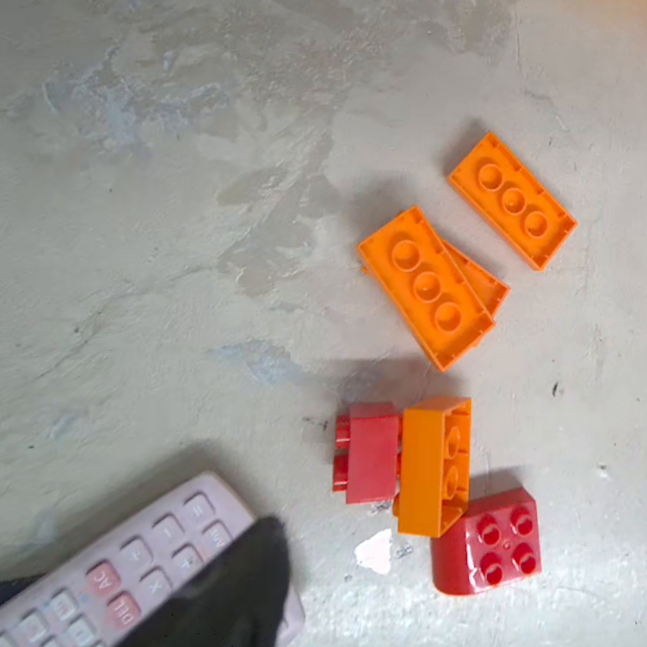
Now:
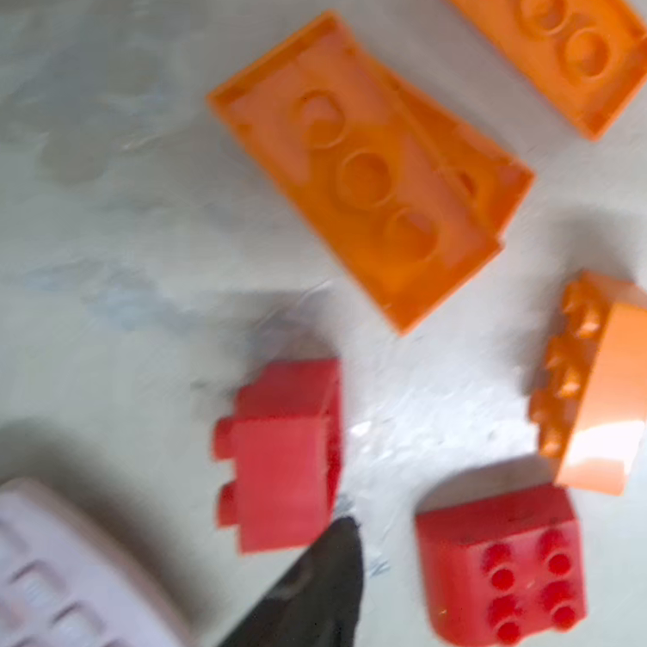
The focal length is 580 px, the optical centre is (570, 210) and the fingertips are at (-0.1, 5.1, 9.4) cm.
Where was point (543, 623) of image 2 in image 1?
[514, 571]
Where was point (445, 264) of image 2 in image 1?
[465, 332]
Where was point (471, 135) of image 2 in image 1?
[475, 267]
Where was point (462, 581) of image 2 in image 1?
[463, 542]
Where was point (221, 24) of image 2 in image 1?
[343, 210]
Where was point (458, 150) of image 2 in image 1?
[470, 273]
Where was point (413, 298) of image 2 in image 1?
[448, 351]
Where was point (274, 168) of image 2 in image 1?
[384, 279]
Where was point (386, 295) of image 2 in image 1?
[435, 349]
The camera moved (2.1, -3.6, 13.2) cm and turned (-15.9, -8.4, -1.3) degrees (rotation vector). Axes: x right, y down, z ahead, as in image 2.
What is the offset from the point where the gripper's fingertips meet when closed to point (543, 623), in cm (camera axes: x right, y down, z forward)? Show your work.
Match in image 1: (514, 571)
Lens distortion: small
Corrected for the turn = (514, 571) rotated by (15.9, 8.4, 1.3) degrees = (596, 375)
Disparity in y = 375 − 623 = -248 px
Pixels from centre = 375 − 210 = 165 px
Depth = (focal length × move down − pixels from centre × move ahead) / disparity = (580 × (-3.6) − 165 × 13.2) / (-248) = (-2088 − 2178) / (-248) = -4266 / (-248) = 17.2 cm
Right of the camera ≈ -0.8 cm
Down from the camera ≈ 11.5 cm
Offset = (right, down, depth) − fingertips = (-0.8, 11.5, 17.2) − (-0.1, 5.1, 9.4) = (-0.7, 6.4, 7.8) cm
Between the fingers? no
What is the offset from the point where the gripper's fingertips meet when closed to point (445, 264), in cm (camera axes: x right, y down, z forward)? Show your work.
Match in image 1: (465, 332)
Lens distortion: small
Corrected for the turn = (465, 332) rotated by (15.9, 8.4, 1.3) degrees = (552, 167)
Disparity in x = 552 − 445 = 107 px
Pixels from centre = 552 − 570 = -18 px
Depth = (focal length × move right − pixels from centre × move ahead) / disparity = (580 × 2.1 − (-18) × 13.2) / 107 = (1218 − (-237.6)) / 107 = 1455.6 / 107 = 13.6 cm
Right of the camera = (x − centre x) × depth / focal length = (445 − 570) × 13.6 / 580 = -2.9 cm
Down from the camera = (y − centre y) × depth / focal length = (264 − 210) × 13.6 / 580 = 1.3 cm
Offset = (right, down, depth) − fingertips = (-2.9, 1.3, 13.6) − (-0.1, 5.1, 9.4) = (-2.8, -3.8, 4.2) cm
Between the fingers? no
